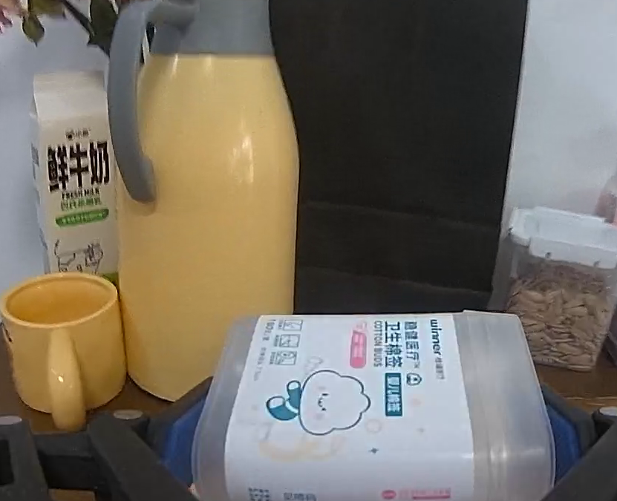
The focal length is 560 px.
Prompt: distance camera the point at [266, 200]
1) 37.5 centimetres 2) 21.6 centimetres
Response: 1)

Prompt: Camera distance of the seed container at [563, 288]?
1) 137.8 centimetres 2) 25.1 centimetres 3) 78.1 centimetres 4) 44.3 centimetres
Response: 4)

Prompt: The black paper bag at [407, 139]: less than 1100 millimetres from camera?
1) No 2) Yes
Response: 2)

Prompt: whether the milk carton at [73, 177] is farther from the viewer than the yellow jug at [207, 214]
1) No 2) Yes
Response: 2)

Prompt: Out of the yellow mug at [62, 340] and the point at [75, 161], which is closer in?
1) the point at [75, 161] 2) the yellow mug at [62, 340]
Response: 2)

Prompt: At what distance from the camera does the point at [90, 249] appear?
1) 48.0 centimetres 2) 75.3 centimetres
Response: 1)

